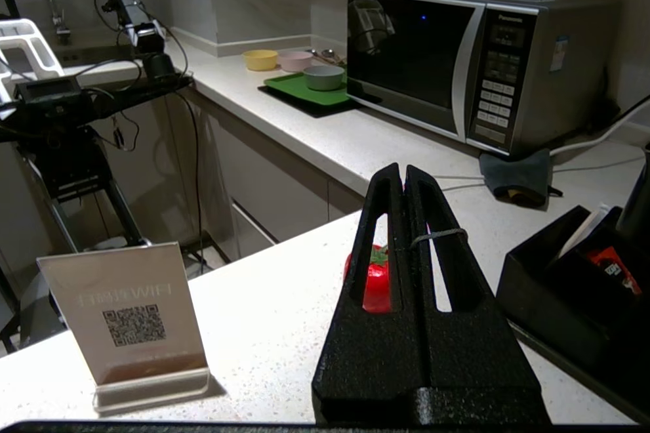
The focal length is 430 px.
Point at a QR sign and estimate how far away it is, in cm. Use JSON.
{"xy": [130, 314], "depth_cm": 36.3}
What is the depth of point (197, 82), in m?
1.303
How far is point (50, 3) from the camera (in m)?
1.572
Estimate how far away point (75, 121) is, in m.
1.058
